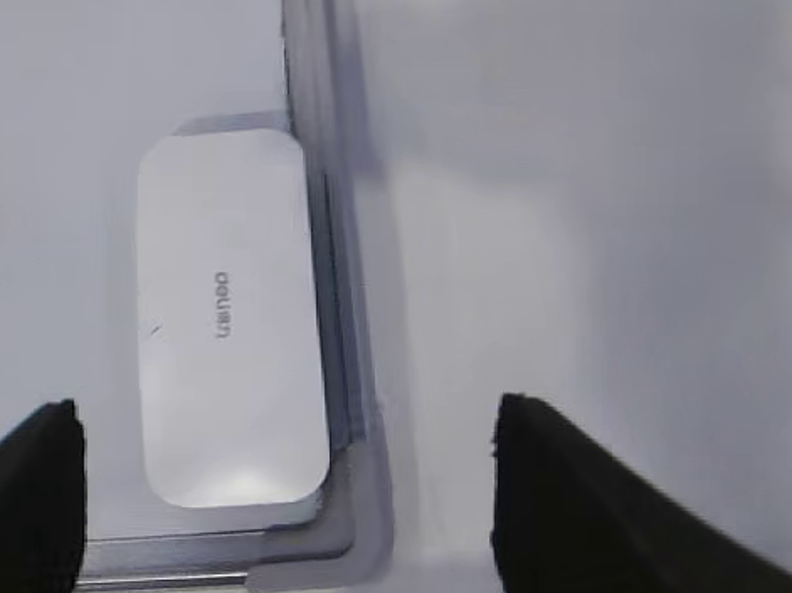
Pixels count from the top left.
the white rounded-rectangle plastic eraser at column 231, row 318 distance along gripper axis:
5.8 in.
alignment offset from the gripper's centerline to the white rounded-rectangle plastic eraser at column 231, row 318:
0.6 in to the left, then 2.1 in down.
